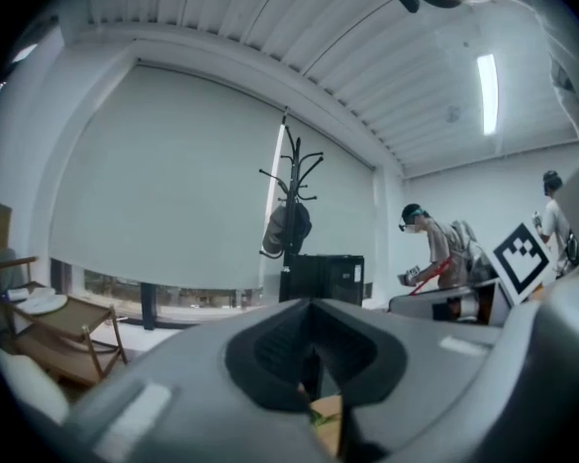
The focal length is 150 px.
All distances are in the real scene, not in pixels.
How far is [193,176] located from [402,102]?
2.266 m

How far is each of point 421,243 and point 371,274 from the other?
1.231 m

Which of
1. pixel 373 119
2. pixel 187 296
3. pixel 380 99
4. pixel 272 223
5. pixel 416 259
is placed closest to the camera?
pixel 272 223

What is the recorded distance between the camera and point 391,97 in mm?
1089

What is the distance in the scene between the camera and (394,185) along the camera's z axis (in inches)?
82.53

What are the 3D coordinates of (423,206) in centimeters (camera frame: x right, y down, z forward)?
(241.5, -44.4, 208.4)

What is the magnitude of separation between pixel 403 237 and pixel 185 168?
294.4cm

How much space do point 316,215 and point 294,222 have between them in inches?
28.35

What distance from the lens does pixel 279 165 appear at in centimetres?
124.8

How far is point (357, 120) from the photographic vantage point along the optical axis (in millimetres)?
1502

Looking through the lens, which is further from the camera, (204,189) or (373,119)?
(373,119)

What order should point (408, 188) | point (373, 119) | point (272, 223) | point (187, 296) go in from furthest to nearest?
point (408, 188) > point (373, 119) > point (187, 296) > point (272, 223)

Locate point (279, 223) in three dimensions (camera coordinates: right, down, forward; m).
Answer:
(-0.051, -0.043, 0.755)

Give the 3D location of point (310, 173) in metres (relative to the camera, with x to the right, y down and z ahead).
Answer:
(0.202, -0.577, 1.407)

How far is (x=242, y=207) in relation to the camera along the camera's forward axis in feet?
3.560

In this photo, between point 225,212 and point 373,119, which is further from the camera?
point 373,119

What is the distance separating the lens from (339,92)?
1.223m

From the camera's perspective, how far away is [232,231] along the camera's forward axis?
1.036m

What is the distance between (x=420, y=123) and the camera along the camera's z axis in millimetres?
1257

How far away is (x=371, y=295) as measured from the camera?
1.888 meters

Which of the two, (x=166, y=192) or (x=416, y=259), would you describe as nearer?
(x=166, y=192)

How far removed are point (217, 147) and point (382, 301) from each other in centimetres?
256.2

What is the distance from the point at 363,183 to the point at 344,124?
854 millimetres
